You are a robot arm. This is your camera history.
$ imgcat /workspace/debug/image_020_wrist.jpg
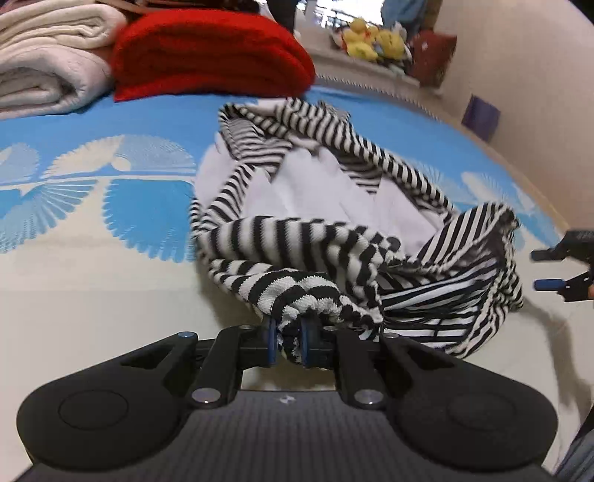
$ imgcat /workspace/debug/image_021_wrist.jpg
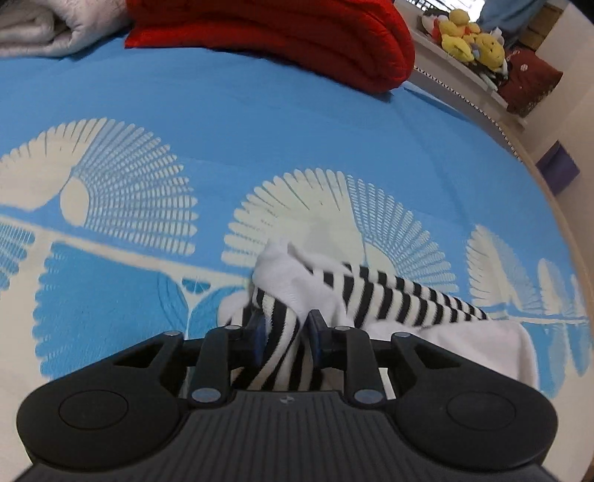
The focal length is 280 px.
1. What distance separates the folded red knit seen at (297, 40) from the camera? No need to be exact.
Close to 15 in.
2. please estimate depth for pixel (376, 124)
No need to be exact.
16 in.
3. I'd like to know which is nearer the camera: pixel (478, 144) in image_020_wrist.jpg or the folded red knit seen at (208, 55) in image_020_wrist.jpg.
Should be the folded red knit seen at (208, 55) in image_020_wrist.jpg.
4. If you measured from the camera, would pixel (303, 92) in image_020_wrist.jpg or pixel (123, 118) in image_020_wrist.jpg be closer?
Pixel (123, 118) in image_020_wrist.jpg is in front.
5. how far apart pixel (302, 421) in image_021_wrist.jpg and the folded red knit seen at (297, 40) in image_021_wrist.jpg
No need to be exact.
It's about 20 in.
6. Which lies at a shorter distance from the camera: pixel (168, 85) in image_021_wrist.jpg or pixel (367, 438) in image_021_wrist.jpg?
Going with pixel (367, 438) in image_021_wrist.jpg.
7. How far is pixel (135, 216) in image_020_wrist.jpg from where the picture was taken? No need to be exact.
That's 9 in.
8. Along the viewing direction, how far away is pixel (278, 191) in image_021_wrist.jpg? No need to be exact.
Roughly 10 in.
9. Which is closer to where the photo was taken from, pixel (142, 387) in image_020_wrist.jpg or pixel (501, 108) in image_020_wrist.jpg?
Pixel (142, 387) in image_020_wrist.jpg is the nearer one.
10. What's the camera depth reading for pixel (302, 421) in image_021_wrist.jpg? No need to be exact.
2 in from the camera.
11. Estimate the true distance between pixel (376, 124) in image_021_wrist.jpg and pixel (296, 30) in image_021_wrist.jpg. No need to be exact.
roughly 9 in
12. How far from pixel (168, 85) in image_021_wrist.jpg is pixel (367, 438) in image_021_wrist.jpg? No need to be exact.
Roughly 16 in in a straight line.
